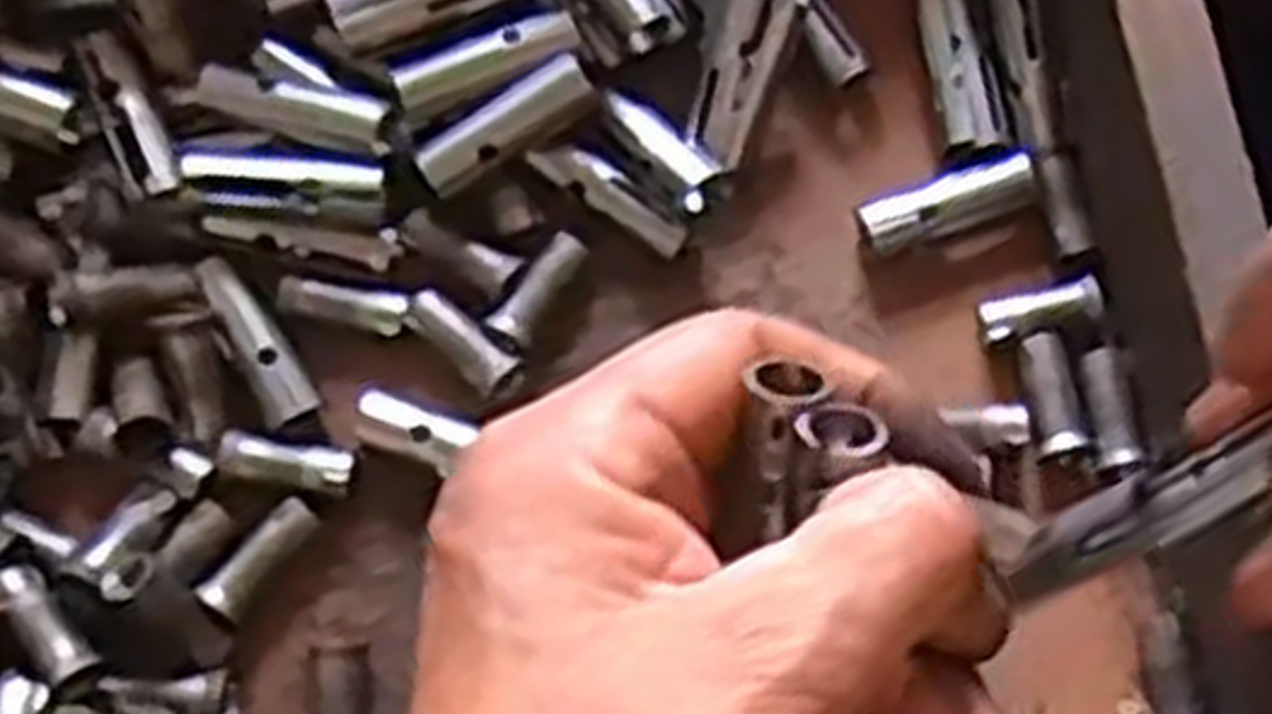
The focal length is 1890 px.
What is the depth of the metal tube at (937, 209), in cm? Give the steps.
Edge pixels: (857, 233), (1039, 176)
Physical span ≈ 3.9 cm
Span in the image = √((1039 − 857)² + (233 − 176)²) = 191 px
Distance = focal length × physical span / span in the image = 1890 × 3.9 / 191 = 38.6 cm
